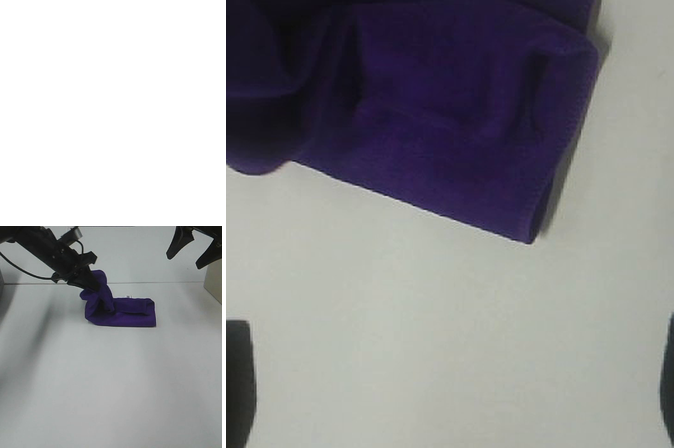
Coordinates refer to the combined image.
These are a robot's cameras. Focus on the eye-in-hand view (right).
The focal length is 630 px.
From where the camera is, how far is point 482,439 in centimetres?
32.1

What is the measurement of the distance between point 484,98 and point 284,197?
0.421 feet

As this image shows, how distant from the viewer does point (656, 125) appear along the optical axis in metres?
0.282

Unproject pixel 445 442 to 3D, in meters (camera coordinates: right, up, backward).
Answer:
(-0.002, -0.110, -0.328)

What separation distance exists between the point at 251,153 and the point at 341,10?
0.276ft

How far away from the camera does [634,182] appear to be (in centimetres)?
28.7

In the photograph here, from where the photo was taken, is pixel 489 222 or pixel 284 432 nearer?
pixel 489 222

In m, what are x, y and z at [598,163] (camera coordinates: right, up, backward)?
(0.068, 0.028, -0.291)

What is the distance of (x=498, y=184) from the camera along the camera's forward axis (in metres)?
0.299

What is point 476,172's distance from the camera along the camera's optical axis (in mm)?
303

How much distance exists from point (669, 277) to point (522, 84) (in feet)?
0.356

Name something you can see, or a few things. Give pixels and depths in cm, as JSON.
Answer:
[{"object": "towel", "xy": [366, 80], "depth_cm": 31.6}]

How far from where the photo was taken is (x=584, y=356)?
30.1 centimetres

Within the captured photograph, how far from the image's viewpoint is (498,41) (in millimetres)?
287

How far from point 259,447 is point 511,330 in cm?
16.5

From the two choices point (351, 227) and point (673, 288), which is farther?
point (351, 227)

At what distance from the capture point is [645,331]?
0.953 ft

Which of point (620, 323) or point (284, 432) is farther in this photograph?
point (284, 432)
